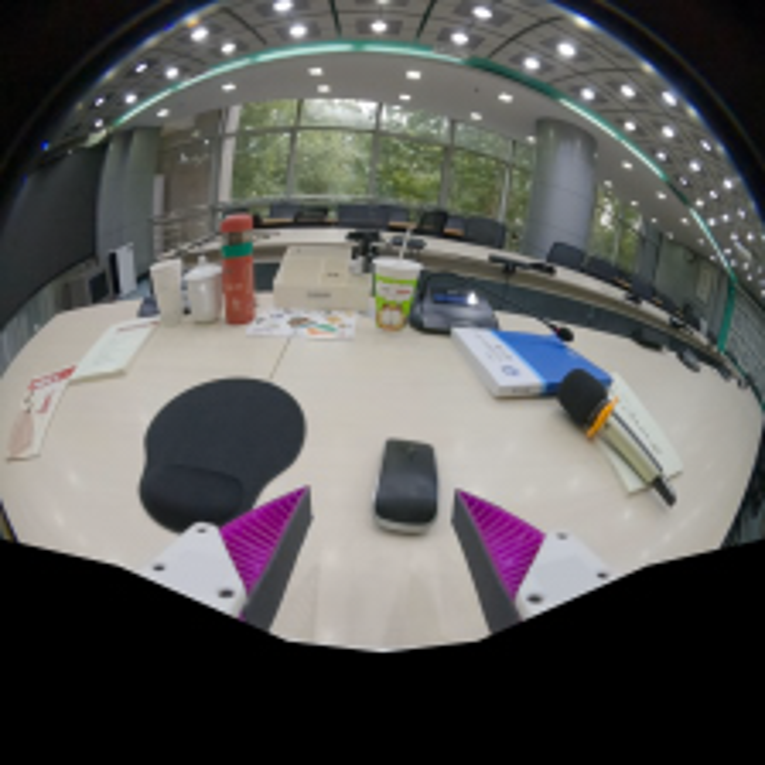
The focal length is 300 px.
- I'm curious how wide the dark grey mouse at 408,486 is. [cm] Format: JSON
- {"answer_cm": 4.9}
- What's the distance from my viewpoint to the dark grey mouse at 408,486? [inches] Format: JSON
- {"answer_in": 9.9}
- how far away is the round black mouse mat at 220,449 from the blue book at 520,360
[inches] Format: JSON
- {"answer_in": 18.9}
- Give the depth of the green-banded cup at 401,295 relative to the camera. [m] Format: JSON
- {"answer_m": 0.522}
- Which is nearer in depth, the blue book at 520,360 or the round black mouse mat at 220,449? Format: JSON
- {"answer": "round black mouse mat"}
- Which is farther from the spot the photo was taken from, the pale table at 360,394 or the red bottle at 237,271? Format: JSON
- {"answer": "red bottle"}
